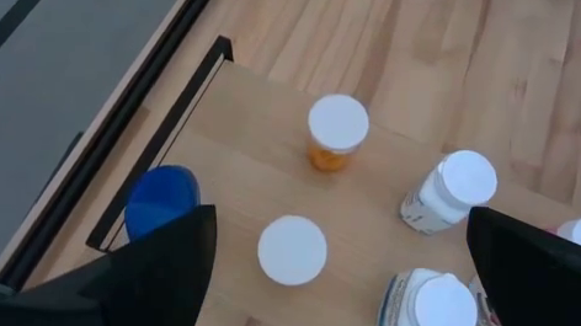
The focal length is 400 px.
- Out of the spot at (569,273) and the spot at (83,78), which is closer in?
= spot at (569,273)
- Depth of the spot at (447,242) from the viewer? [meters] Number only.
= 0.333
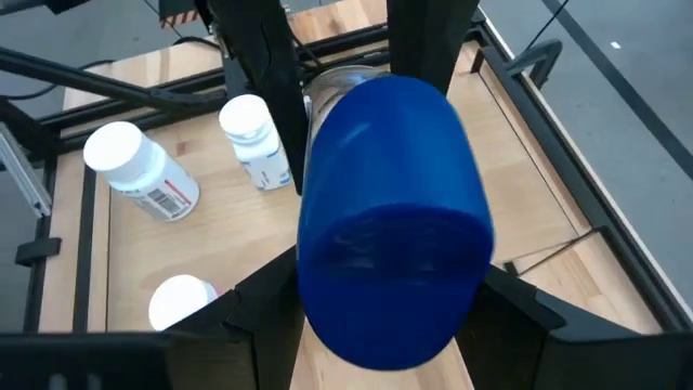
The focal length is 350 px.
- Out of the spot at (321,143) and the spot at (288,245), which is closer in?
= spot at (321,143)
- Depth of the spot at (611,155) from the viewer? [meters] Number only.
= 1.365
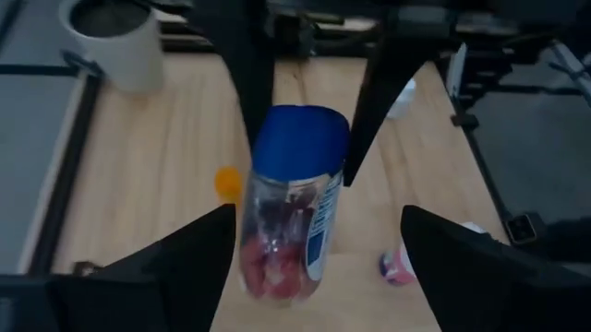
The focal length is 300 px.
- Out of the spot at (197,298) and the spot at (500,118), which is closer in?
= spot at (197,298)
- Depth of the spot at (441,305) from the viewer? [meters] Number only.
= 0.085
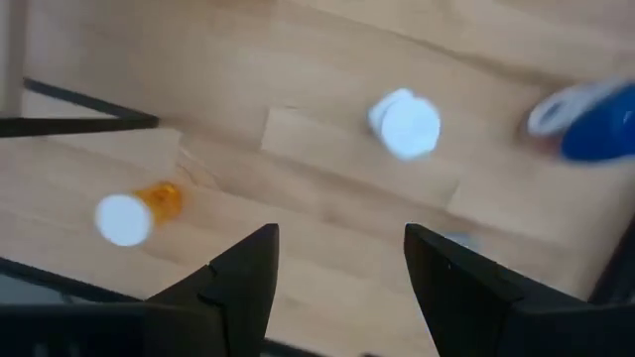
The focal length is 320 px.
- Out of the spot at (495,108) and the spot at (437,328), which is closer in?
= spot at (437,328)
- Depth of the spot at (185,240) from the viewer? [meters] Number only.
= 0.337
